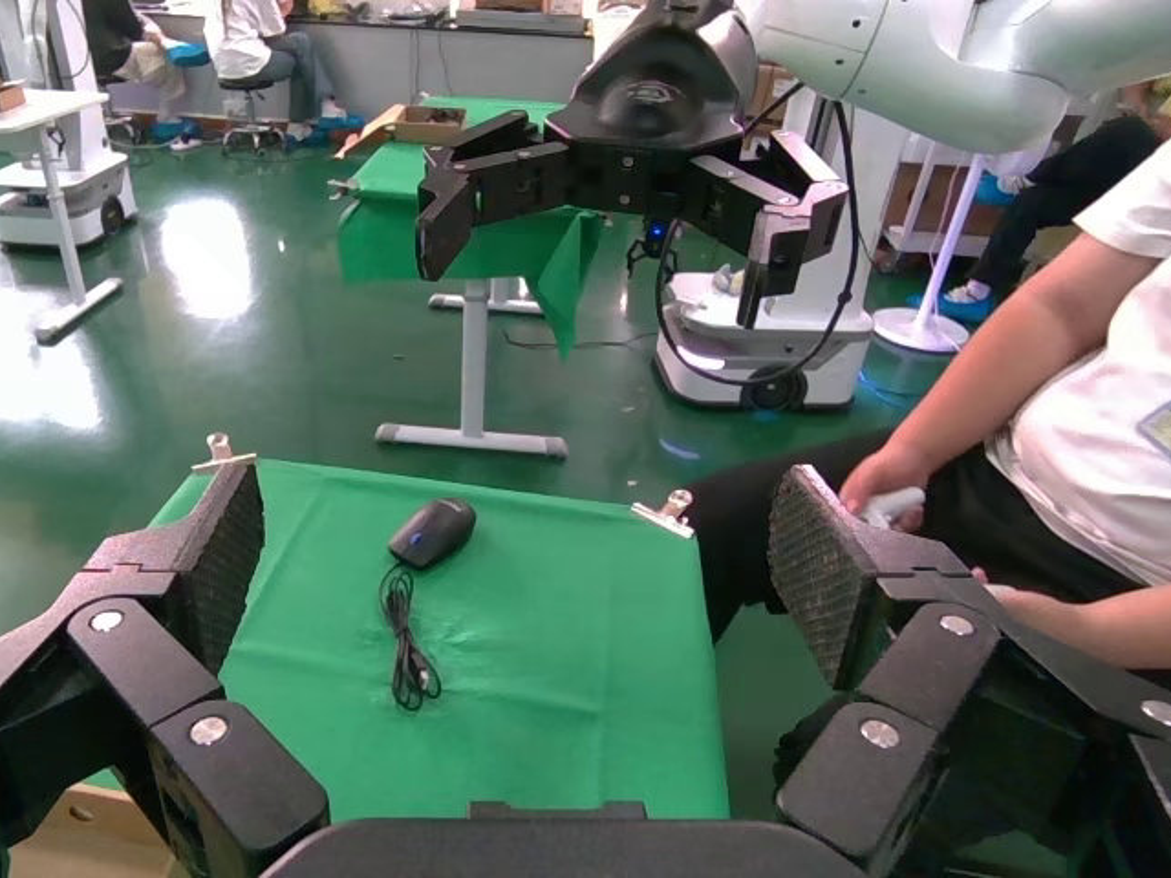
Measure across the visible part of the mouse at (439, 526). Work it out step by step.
Actual size ~ 9.8 cm
Opposite edges: (402, 565), (465, 501)
Apparent size = sqrt((465 - 402)**2 + (565 - 501)**2) = 90 px
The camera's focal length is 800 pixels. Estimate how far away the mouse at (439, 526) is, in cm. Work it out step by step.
Distance = focal length * actual size / apparent size = 800 * 9.8 / 90 = 87.1 cm
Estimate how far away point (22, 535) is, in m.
1.955
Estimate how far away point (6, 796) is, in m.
0.097
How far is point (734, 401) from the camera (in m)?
2.626
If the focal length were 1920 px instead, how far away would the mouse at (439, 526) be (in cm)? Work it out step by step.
Distance = focal length * actual size / apparent size = 1920 * 9.8 / 90 = 209.1 cm
